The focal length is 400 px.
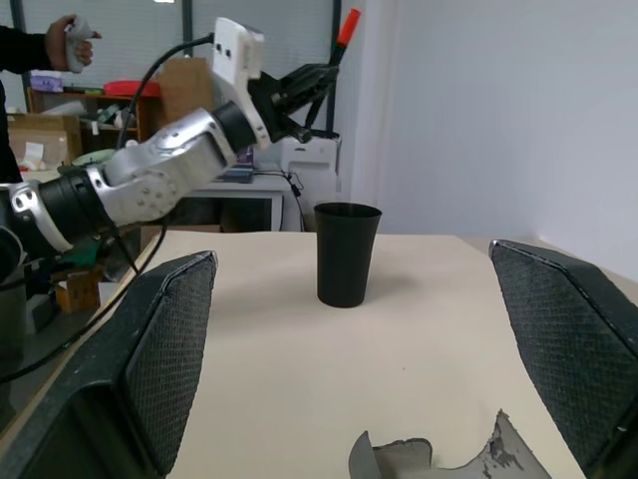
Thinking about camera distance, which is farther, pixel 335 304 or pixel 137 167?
pixel 335 304

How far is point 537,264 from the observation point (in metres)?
0.082

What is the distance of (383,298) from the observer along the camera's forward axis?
503 mm

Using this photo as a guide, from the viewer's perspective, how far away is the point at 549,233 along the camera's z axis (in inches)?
30.67

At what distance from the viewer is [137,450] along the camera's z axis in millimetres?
62

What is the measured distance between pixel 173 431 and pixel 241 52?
30.8cm

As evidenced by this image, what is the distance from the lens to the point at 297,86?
378mm

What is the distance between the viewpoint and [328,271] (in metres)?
0.467

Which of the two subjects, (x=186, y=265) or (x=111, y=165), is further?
(x=111, y=165)

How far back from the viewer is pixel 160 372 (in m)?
0.066

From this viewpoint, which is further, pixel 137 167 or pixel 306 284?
pixel 306 284

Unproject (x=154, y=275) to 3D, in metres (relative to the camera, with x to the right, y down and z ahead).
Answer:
(-0.031, 0.007, 0.076)

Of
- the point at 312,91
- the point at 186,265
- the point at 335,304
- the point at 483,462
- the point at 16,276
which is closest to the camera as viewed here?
the point at 186,265

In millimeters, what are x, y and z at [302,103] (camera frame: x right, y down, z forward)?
(-13, -135, 393)

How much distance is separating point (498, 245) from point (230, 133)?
12.12 inches

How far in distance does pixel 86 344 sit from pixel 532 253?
8.7 centimetres

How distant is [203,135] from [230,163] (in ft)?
0.122

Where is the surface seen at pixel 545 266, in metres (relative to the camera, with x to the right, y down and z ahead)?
(0.046, 0.006, 0.079)

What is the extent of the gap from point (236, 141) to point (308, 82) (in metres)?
0.090

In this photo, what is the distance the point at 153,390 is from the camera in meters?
0.063

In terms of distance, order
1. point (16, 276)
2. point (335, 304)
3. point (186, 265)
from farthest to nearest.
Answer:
point (335, 304)
point (16, 276)
point (186, 265)

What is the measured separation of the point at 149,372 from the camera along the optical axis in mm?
62

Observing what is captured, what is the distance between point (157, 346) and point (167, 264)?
0.022 meters
